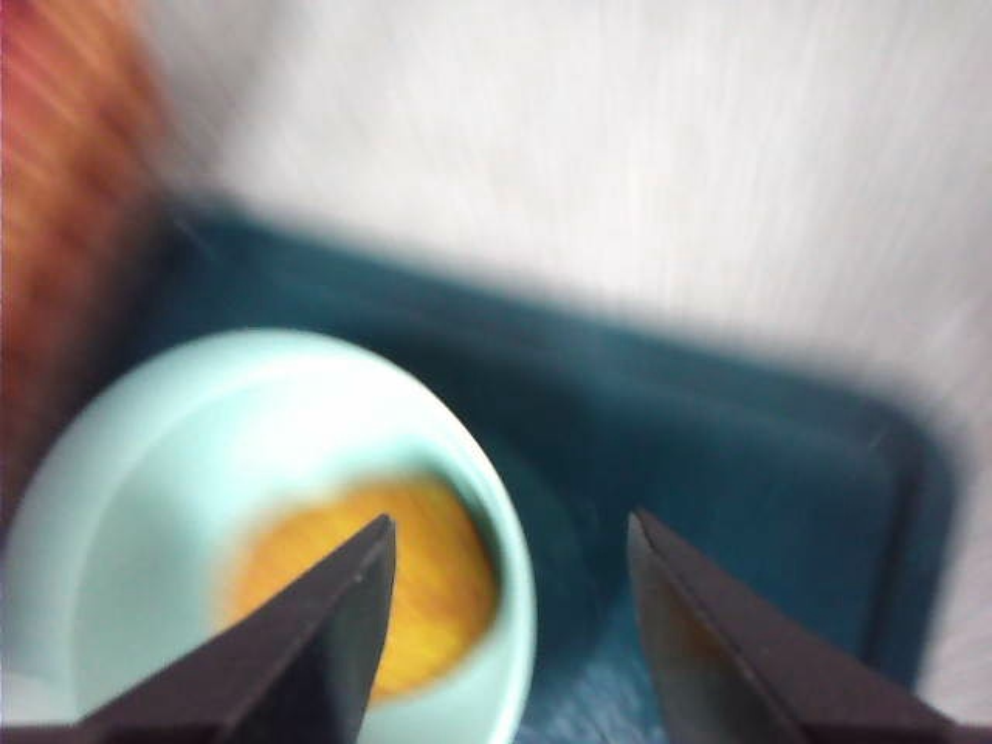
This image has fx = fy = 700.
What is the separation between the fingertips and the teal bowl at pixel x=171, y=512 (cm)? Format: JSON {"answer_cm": 11.8}
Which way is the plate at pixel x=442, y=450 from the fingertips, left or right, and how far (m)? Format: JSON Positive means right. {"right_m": -0.020}
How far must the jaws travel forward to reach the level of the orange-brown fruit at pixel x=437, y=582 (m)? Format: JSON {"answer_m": 0.049}
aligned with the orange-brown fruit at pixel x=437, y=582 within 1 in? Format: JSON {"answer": false}
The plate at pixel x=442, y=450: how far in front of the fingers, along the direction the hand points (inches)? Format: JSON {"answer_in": 2.9}
